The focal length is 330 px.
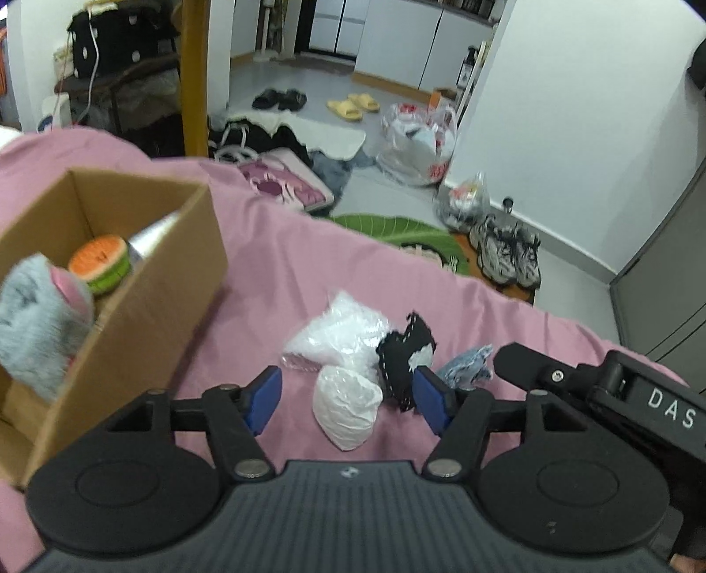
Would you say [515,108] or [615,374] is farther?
[515,108]

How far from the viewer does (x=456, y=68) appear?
66.22 inches

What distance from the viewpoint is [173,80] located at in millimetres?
1033

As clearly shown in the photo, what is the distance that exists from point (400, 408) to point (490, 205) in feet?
3.49

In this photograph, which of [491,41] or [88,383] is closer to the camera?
[88,383]

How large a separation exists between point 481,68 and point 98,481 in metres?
1.40

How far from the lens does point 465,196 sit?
1.01 m

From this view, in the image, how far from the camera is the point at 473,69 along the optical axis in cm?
100.2

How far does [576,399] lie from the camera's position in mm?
103

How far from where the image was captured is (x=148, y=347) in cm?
14.5

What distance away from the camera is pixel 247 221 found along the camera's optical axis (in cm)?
28.4

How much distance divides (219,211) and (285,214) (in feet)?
0.21

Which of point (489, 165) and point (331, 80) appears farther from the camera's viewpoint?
point (331, 80)

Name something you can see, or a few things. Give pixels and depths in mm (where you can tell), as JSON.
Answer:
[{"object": "pink bedsheet", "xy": [274, 264], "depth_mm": 258}, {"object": "grey furry plush", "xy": [39, 321]}, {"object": "open cardboard box", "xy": [146, 300], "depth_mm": 139}, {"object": "round watermelon-patterned soft toy", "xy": [103, 262], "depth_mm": 198}]

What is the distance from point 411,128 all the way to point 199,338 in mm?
1085

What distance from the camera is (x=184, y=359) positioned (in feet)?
0.64

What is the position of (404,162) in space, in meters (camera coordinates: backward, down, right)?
(-1.130, -0.484, 0.209)

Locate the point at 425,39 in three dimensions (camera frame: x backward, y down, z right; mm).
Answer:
(-1596, -1644, 502)
